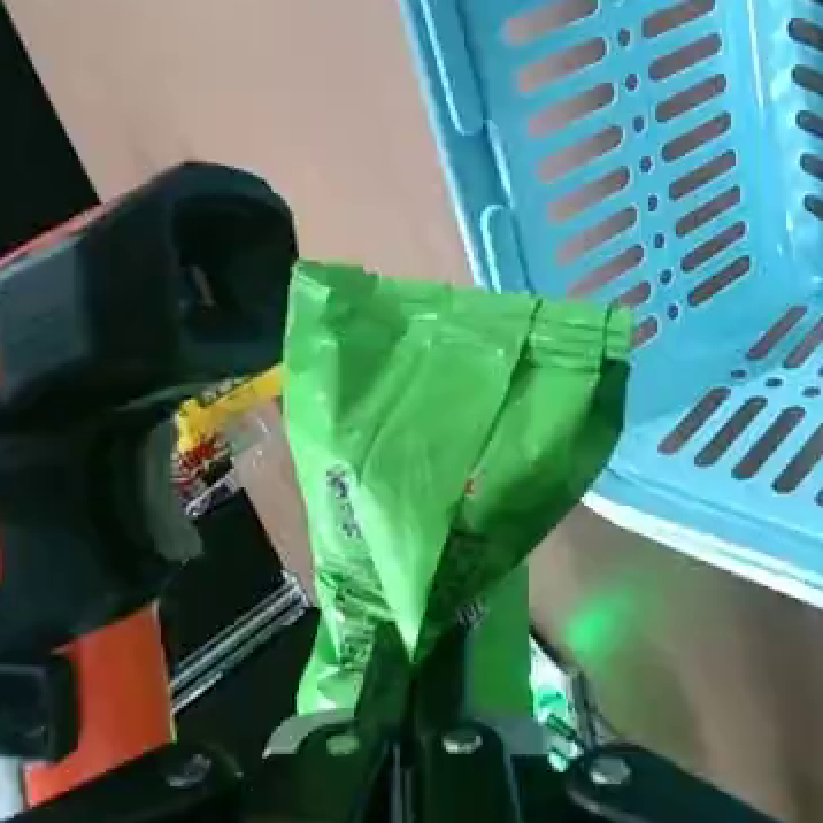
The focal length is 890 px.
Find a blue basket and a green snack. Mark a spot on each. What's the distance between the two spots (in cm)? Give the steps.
Blue basket: at (798, 79), depth ~ 42.2 cm
Green snack: at (451, 412), depth ~ 13.7 cm
Gap across the image ~ 21.0 cm
Depth gap = 42.2 - 13.7 = 28.5 cm
Total distance = sqrt(gap across the image**2 + depth gap**2) = sqrt(21.0**2 + 28.5**2) = 35.4 cm
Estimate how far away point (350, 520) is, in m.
0.139
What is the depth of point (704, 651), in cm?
71.9
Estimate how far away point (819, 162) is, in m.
0.435
